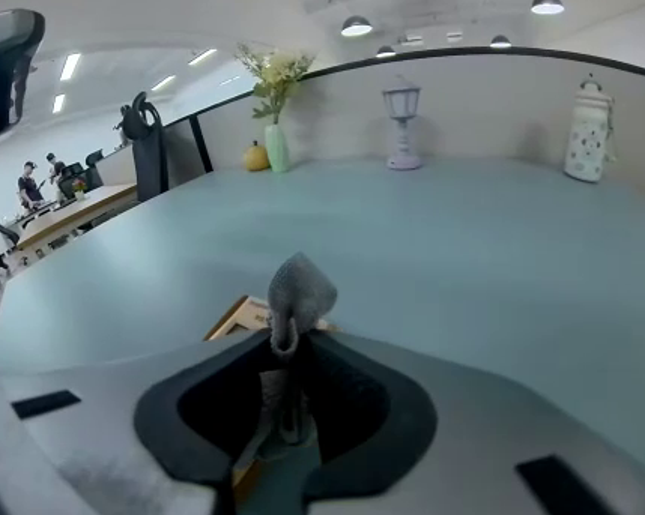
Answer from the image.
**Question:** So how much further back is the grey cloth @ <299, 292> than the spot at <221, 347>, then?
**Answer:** 0.021 m

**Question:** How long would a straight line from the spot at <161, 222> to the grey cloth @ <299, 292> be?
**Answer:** 0.462 m

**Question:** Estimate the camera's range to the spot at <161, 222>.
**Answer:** 0.413 m

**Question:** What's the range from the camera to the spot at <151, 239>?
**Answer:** 0.354 m

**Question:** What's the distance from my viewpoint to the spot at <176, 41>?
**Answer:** 1.587 m

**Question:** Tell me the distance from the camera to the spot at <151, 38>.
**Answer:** 1.324 m

